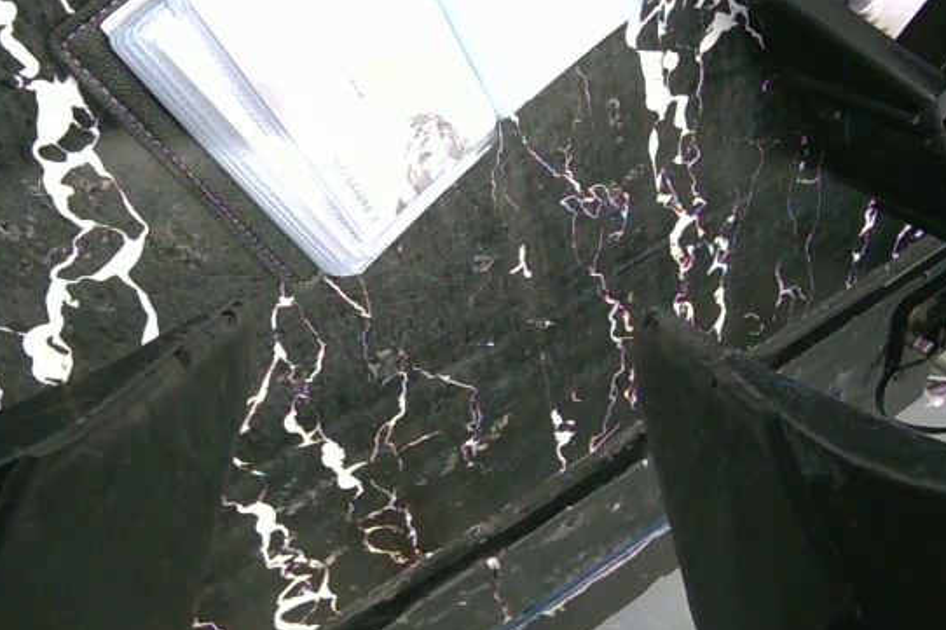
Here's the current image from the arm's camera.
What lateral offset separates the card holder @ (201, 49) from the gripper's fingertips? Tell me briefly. It comes to 5.6 cm to the left.
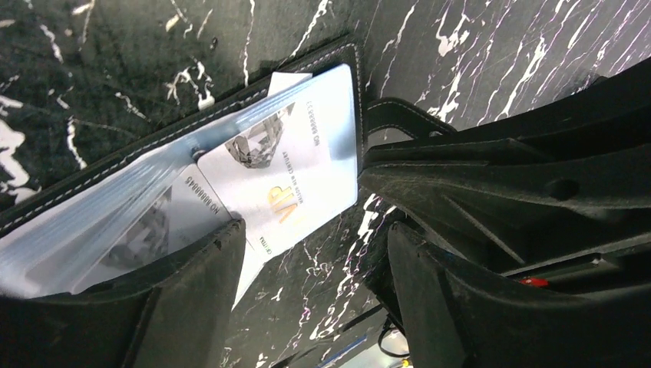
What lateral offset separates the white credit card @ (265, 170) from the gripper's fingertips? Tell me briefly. It comes to 2.1 cm to the left.
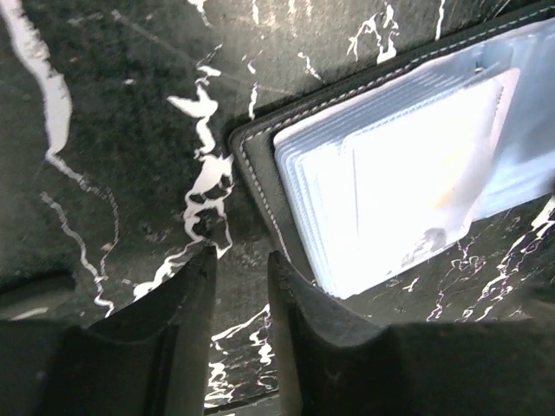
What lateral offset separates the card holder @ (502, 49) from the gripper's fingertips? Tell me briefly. It comes to 7.6 cm to the right.
